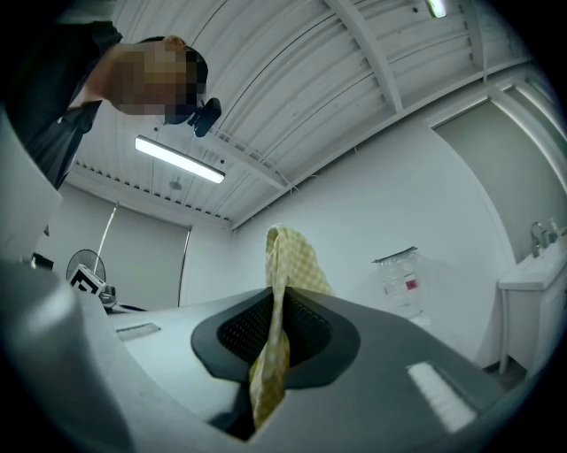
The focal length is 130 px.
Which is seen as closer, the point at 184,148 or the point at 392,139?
the point at 392,139

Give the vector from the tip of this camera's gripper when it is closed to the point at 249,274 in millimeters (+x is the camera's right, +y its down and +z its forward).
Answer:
(-617, 888, 2263)

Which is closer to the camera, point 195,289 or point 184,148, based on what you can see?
point 184,148

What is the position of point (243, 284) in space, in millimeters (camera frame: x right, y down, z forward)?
(-778, 1180, 2439)

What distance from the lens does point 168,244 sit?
2.250 m

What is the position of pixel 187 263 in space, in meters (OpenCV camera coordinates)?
(-1.904, 0.777, 2.289)

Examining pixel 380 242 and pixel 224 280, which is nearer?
pixel 380 242

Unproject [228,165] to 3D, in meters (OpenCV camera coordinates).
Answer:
(-0.785, -0.841, 1.756)

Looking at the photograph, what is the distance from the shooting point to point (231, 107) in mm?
1074

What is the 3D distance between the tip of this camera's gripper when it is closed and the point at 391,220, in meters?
1.346

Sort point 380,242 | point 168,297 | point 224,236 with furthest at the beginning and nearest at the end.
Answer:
1. point 224,236
2. point 168,297
3. point 380,242

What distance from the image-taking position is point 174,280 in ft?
6.929

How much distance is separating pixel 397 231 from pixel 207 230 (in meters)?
3.271

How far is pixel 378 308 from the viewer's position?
884 millimetres

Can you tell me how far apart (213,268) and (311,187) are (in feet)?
8.227

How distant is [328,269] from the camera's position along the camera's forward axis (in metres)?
1.352

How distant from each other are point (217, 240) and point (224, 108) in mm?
2561

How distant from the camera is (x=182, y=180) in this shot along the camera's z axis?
1870 millimetres

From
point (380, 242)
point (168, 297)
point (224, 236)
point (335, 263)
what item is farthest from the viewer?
point (224, 236)

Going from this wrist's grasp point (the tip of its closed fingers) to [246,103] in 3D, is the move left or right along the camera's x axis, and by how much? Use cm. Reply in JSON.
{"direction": "left", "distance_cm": 36.1}

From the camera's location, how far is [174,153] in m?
1.095

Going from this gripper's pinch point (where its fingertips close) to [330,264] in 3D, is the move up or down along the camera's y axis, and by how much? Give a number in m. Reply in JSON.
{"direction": "down", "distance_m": 0.381}

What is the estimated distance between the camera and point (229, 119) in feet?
3.870

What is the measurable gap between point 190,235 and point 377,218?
10.465 ft

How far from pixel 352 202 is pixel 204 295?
9.809 feet

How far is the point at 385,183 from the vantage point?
3.673 ft

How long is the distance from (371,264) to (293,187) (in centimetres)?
144.6
